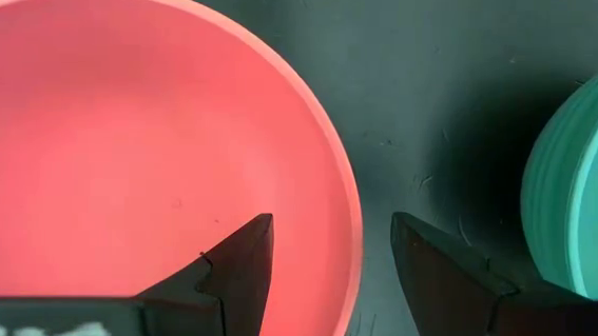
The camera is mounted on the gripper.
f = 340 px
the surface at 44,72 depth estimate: 12.7 centimeters.
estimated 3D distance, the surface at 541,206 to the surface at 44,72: 20.0 centimeters.
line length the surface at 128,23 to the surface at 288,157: 7.3 centimeters.
